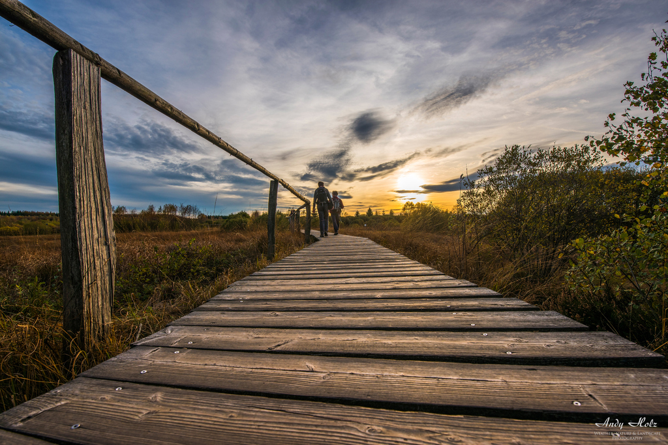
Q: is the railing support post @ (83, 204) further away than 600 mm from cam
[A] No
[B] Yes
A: [B]
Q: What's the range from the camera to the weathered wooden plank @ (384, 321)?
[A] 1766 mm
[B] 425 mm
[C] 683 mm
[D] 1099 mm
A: [D]
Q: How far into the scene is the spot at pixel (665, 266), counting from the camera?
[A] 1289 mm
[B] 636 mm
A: [A]
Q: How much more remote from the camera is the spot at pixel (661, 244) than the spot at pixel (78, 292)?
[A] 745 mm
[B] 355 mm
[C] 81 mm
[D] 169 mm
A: [B]
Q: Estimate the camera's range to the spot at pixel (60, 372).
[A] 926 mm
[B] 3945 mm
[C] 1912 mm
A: [A]
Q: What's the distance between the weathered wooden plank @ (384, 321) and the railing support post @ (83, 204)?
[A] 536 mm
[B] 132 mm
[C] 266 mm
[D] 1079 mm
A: [D]
